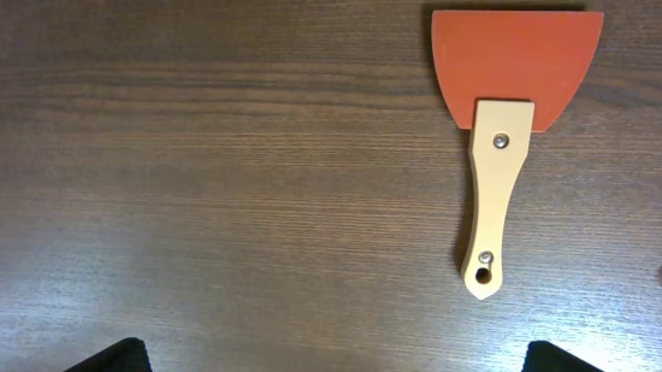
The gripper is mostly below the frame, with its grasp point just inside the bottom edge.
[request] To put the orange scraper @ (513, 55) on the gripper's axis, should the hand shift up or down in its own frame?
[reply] Up
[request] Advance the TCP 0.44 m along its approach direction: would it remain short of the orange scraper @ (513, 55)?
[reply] No
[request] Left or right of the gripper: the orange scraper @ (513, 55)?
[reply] Right
